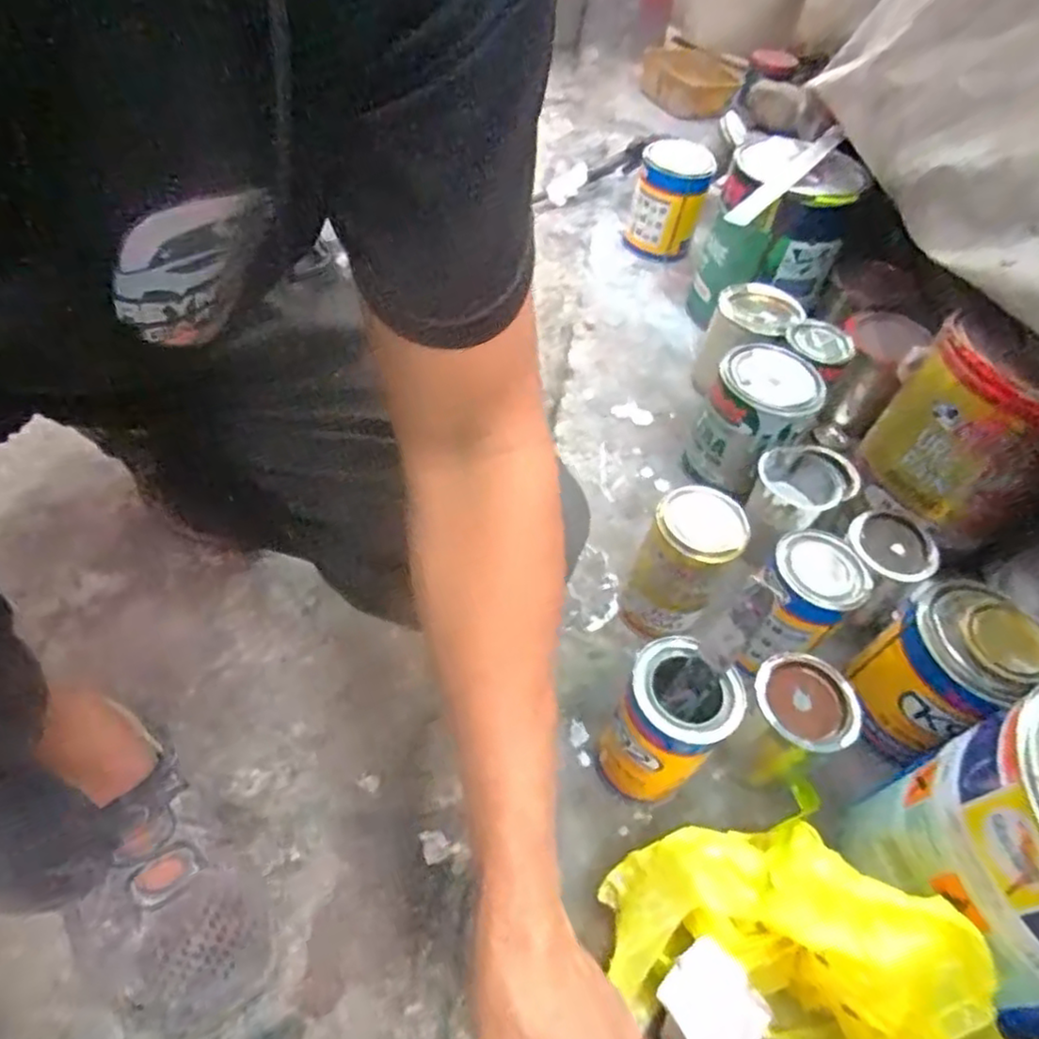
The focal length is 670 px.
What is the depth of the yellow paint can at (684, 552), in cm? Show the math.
Endpoints: (725, 494), (632, 630)
Real size: about 14.3 cm
Size in the image = sqrt((725 - 632)^2 + (630 - 494)^2) = 165 px
Distance from the camera = focal length * real size / size in the image = 670 * 14.3 / 165 = 58.1 cm
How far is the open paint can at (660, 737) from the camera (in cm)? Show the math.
Endpoints: (731, 668), (632, 800)
Real size: about 12.0 cm
Size in the image = sqrt((731 - 632)^2 + (800 - 668)^2) = 165 px
Distance from the camera = focal length * real size / size in the image = 670 * 12.0 / 165 = 48.7 cm
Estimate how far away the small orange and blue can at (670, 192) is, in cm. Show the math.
Endpoints: (684, 139), (654, 260)
Real size: about 18.7 cm
Size in the image = sqrt((684 - 654)^2 + (260 - 139)^2) = 125 px
Distance from the camera = focal length * real size / size in the image = 670 * 18.7 / 125 = 100.2 cm
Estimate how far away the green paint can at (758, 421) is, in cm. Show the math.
Endpoints: (787, 349), (725, 493)
Real size: about 16.4 cm
Size in the image = sqrt((787 - 725)^2 + (493 - 349)^2) = 157 px
Distance from the camera = focal length * real size / size in the image = 670 * 16.4 / 157 = 70.0 cm
